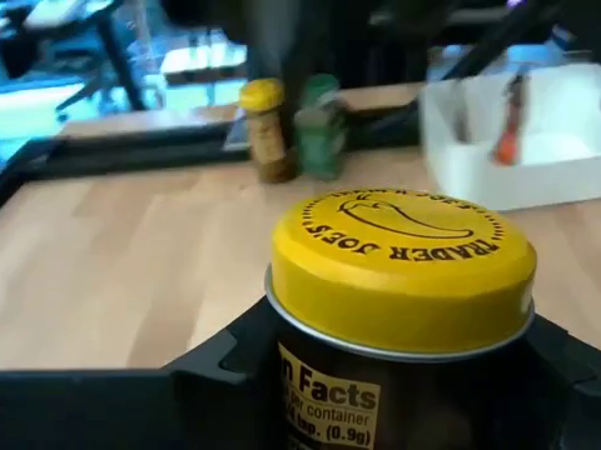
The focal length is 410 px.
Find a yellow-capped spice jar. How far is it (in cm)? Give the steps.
Location: (261, 98)
Edge pixels: (259, 80), (274, 182)
Size in the image = sqrt((274 - 259)^2 + (182 - 80)^2) = 103 px
Actual size: about 11.0 cm
Distance = focal length * actual size / size in the image = 410 * 11.0 / 103 = 43.8 cm
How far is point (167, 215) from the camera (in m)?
0.449
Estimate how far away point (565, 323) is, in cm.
30.4
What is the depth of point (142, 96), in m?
2.153
